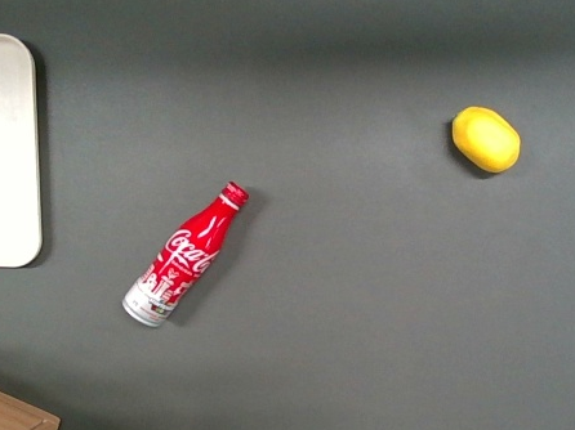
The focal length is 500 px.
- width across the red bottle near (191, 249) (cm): 5.1
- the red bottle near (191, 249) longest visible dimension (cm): 19.4
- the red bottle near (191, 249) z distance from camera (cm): 54.5
